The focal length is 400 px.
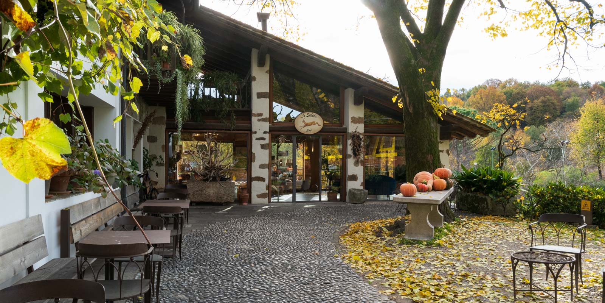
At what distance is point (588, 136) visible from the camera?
20.5 meters

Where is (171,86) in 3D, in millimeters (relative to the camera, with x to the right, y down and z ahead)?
(-2658, -1316, 8172)

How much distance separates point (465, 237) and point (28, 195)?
586 cm

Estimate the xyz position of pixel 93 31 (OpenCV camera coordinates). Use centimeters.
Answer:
(-63, -36, 122)

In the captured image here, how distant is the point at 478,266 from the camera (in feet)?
15.5

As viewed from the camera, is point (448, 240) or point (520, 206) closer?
point (448, 240)

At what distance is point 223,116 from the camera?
1062cm

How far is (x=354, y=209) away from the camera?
971cm

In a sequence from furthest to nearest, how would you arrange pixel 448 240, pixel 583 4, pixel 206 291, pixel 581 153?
pixel 581 153, pixel 583 4, pixel 448 240, pixel 206 291

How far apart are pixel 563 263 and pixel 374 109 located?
27.4 feet

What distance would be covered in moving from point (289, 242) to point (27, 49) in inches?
190

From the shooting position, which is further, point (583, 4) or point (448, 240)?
point (583, 4)

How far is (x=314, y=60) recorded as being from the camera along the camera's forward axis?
9.95 meters

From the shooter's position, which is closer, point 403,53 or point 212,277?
point 212,277

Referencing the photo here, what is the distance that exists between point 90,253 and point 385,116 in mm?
9790

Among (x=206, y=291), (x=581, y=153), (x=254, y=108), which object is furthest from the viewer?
(x=581, y=153)

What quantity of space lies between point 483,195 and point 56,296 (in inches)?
357

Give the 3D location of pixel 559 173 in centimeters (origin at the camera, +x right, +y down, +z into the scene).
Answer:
(1026, 87, 1611)

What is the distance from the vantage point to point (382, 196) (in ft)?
37.7

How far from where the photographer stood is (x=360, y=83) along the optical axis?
33.8 ft

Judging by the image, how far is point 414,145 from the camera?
7035 mm

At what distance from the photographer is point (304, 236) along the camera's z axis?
258 inches

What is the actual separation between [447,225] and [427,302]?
3.53m
